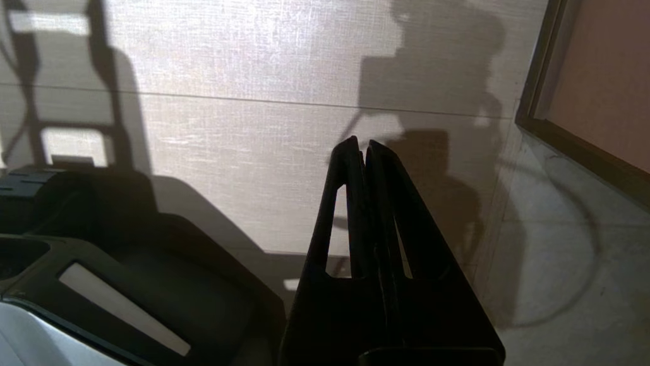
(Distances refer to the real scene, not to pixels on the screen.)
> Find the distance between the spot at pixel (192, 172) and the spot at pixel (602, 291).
about 22.2 inches
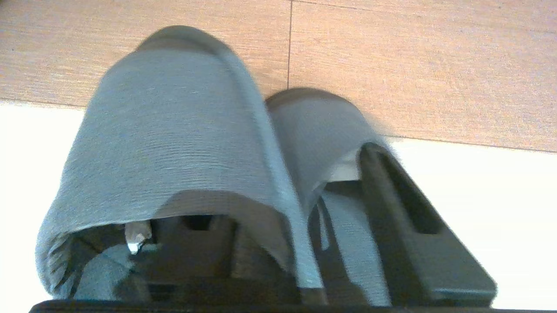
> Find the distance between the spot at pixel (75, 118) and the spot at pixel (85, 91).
about 1.5 inches
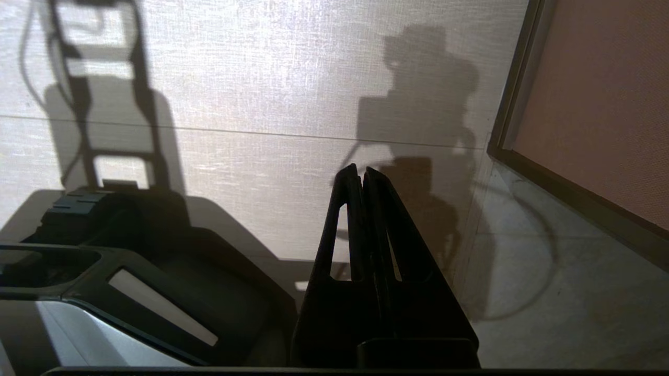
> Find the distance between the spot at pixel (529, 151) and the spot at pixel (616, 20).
about 5.6 inches
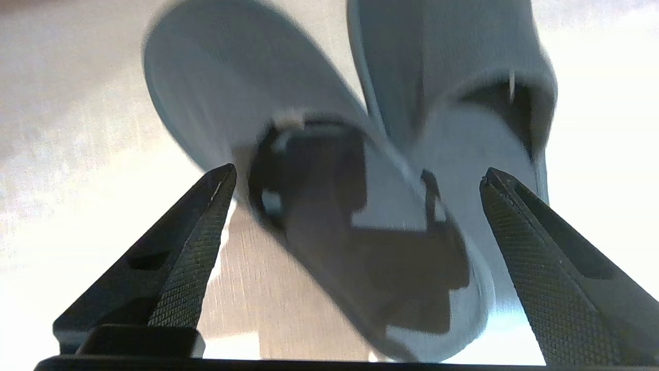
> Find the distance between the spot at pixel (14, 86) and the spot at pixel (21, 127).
about 1.2 inches
